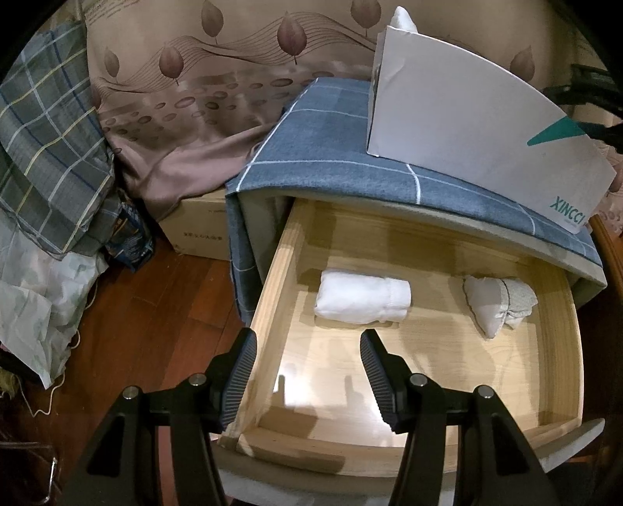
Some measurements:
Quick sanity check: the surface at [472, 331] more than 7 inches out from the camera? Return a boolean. true
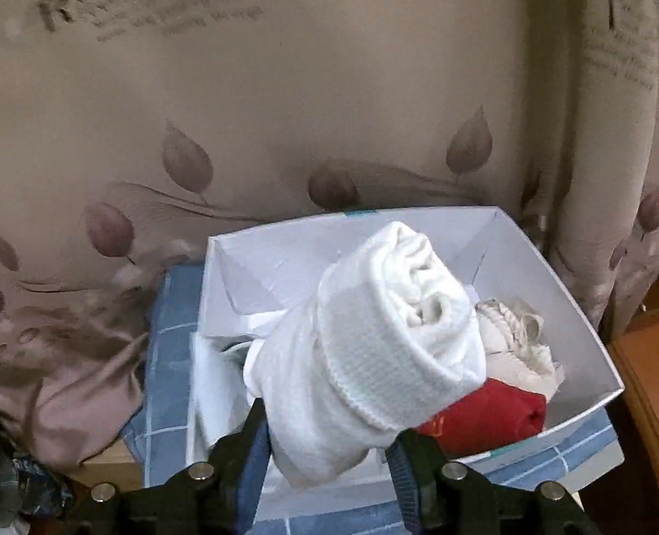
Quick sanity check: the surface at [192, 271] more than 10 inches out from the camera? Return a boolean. true
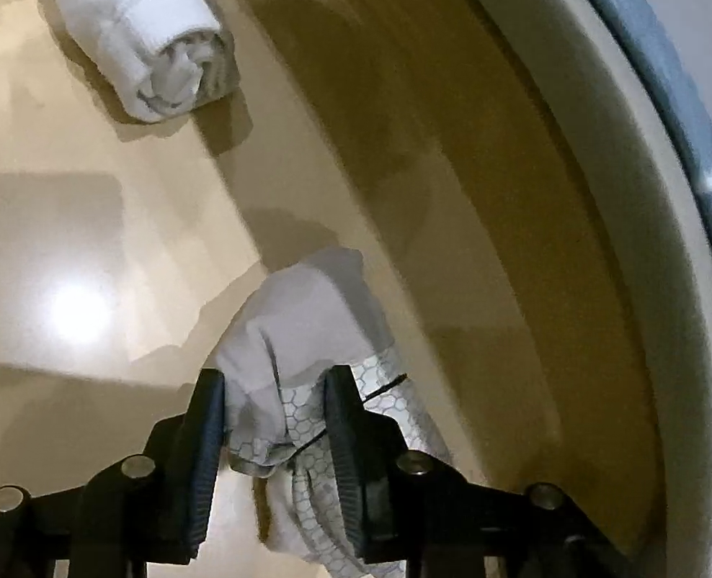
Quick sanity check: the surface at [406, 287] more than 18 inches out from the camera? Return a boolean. false
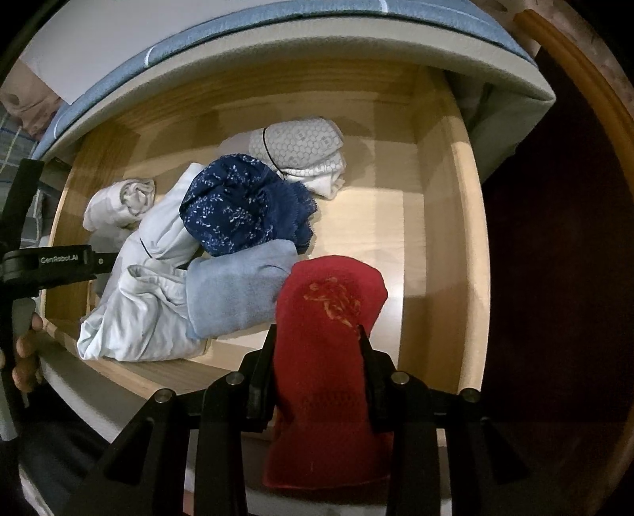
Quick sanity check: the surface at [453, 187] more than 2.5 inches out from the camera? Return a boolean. true
